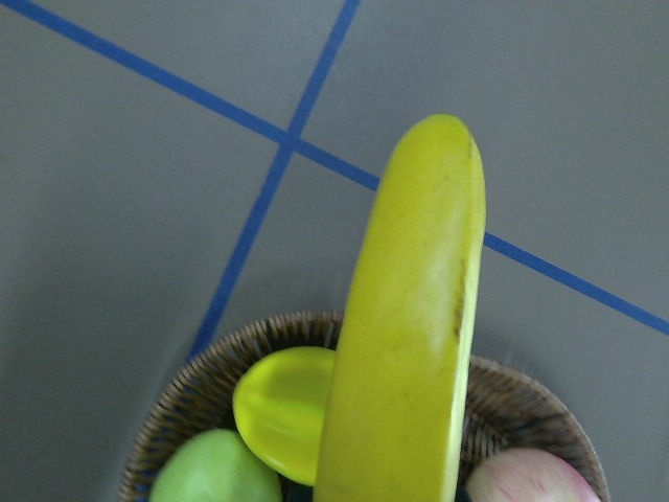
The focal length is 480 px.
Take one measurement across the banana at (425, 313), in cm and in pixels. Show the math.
Actual span ≈ 3.8 cm
Edges: (347, 303), (473, 320)
Span in the image = √((473 − 347)² + (320 − 303)²) = 127 px
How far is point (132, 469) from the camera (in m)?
0.275
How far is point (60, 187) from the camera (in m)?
0.309
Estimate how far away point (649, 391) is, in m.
0.391
